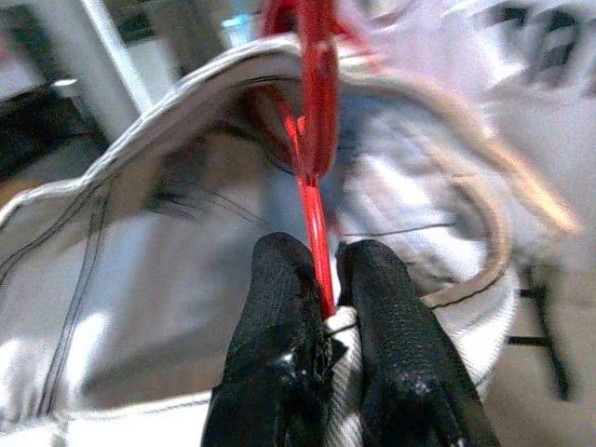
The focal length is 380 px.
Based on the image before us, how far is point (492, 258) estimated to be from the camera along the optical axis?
95mm

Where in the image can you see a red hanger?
(315,139)

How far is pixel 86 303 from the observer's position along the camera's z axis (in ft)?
0.46

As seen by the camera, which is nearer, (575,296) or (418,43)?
(418,43)

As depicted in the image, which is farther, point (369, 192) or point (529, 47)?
point (529, 47)

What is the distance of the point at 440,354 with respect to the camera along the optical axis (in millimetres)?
60

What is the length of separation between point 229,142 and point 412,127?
0.07 metres

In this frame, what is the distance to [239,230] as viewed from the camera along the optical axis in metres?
0.15

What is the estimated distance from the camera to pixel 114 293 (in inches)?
5.47

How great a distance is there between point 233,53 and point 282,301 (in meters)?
0.07

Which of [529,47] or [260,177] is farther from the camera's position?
[529,47]

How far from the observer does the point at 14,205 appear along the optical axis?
131 mm

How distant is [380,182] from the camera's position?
0.422ft

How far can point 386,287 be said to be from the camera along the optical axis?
0.07 metres

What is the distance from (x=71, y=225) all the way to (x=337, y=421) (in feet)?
0.39

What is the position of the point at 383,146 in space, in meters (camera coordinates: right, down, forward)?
(0.029, -0.024, 0.125)

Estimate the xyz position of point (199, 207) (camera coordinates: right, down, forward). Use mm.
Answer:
(-39, -5, 153)

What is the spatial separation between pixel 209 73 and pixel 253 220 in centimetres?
6.4
